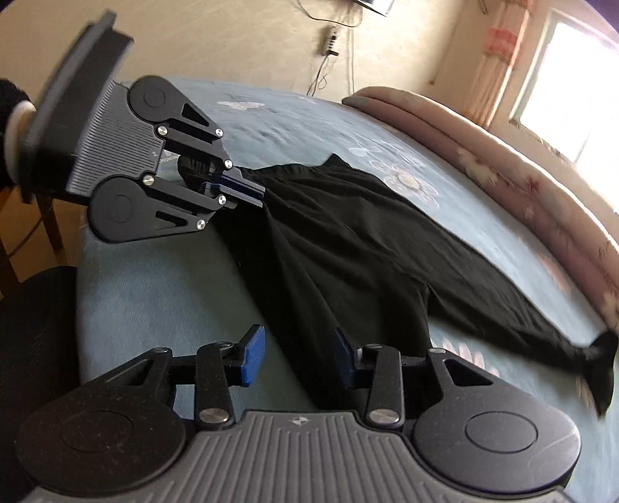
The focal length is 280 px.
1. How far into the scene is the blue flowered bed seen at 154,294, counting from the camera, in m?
0.192 metres.
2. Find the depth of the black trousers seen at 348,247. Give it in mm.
290 millimetres.
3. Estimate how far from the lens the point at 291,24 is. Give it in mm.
1177 millimetres.
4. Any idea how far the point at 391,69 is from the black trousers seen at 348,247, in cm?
209.4 centimetres.
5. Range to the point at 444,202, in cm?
52.3 centimetres.
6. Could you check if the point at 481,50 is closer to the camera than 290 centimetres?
Yep.
